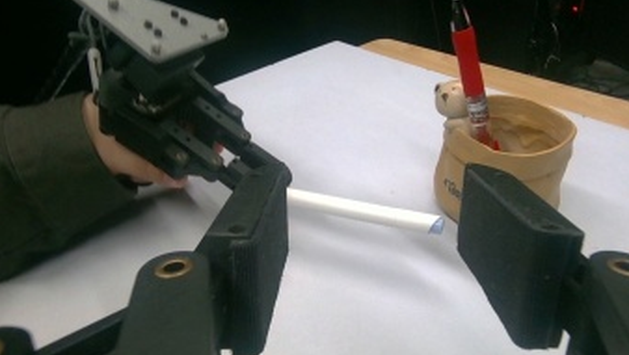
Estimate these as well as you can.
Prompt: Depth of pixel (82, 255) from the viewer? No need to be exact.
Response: 32 cm

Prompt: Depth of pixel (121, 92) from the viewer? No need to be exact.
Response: 26 cm

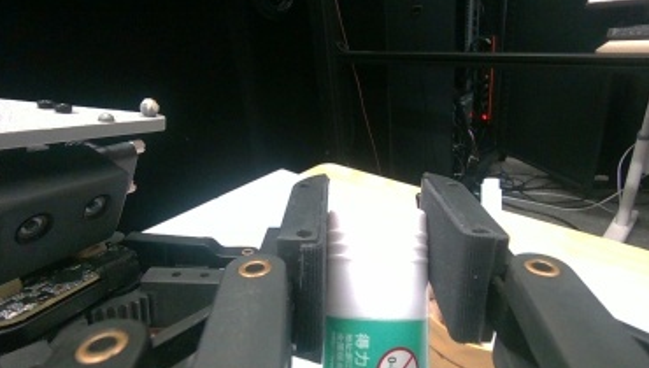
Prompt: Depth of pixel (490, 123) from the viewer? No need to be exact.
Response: 199 cm

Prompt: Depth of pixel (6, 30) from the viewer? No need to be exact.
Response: 85 cm

